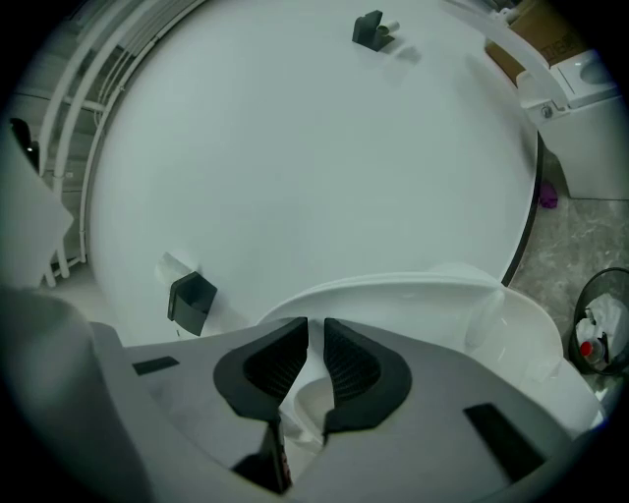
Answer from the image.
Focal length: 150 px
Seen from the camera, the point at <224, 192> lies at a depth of 37.3cm.
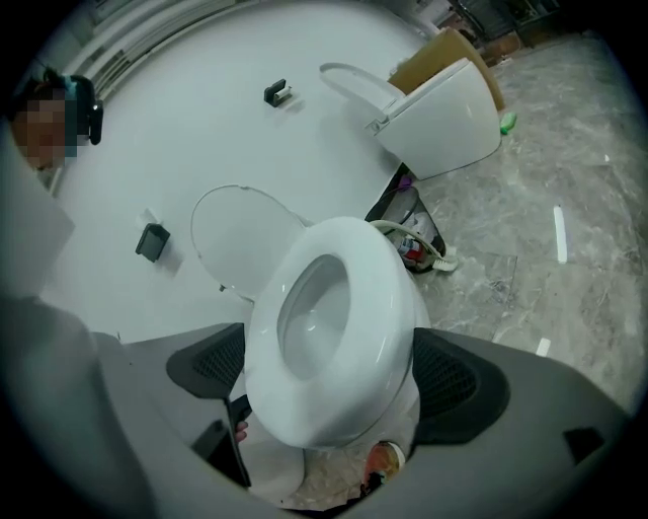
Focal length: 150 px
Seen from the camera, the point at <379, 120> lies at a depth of 66.2cm.
